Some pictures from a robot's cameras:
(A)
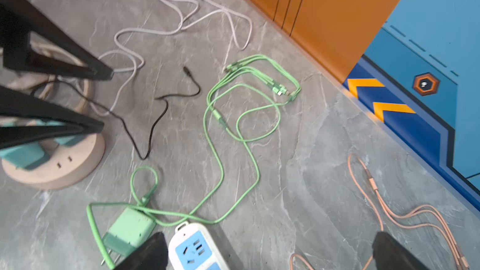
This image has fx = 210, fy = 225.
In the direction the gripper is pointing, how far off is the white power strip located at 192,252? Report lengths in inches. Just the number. 4.1
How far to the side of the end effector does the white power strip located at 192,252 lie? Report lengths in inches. 3.9 to the left
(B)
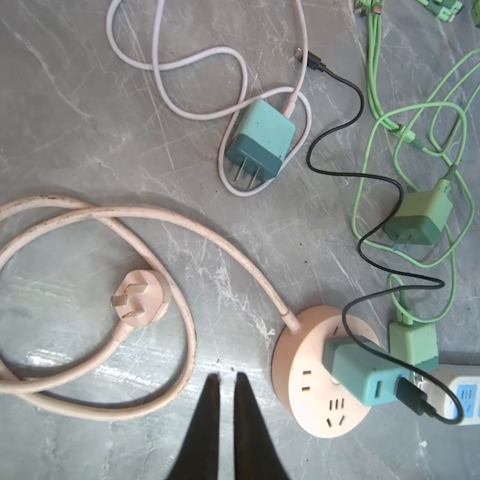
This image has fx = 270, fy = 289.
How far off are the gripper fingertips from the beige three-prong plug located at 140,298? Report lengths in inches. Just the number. 4.2
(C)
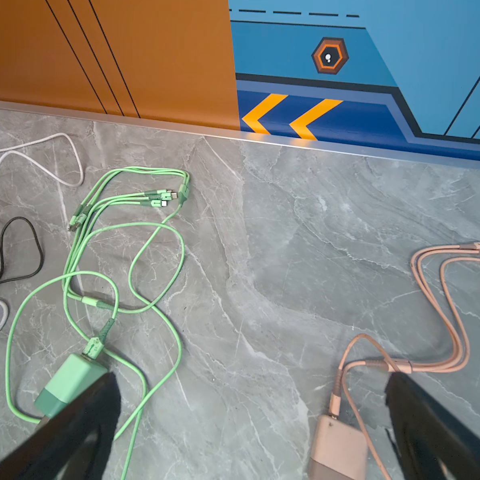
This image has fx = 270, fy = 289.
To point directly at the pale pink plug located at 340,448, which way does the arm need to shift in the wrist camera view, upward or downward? down
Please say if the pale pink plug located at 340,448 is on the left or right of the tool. right
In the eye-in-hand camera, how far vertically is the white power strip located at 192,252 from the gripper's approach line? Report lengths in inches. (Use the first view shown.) 6.4 down
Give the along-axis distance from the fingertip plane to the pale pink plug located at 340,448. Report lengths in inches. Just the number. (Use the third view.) 2.4
